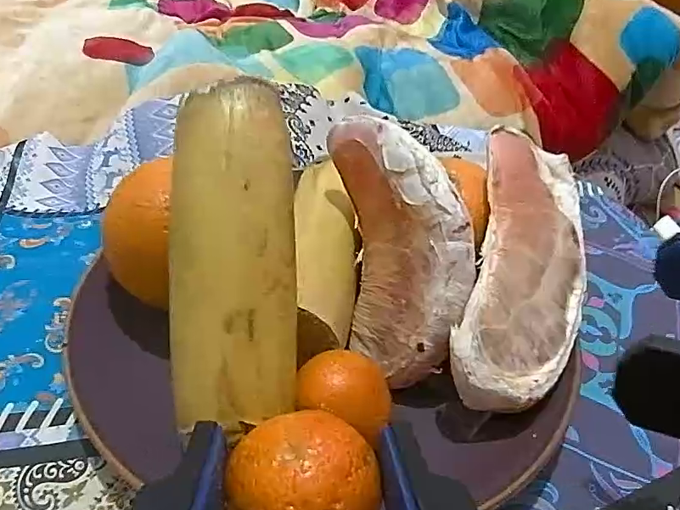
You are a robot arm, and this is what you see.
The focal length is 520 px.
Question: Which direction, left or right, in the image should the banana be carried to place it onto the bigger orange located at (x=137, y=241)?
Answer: left

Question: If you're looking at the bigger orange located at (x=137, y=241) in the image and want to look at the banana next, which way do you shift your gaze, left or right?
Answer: right

